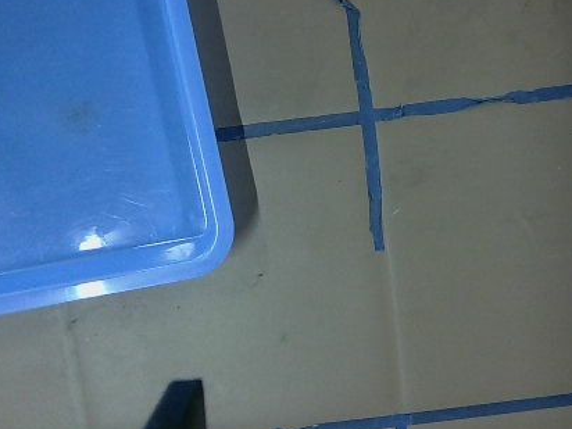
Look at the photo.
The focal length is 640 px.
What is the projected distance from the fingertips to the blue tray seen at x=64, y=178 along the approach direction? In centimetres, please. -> 31.7 centimetres
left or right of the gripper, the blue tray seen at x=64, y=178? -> left
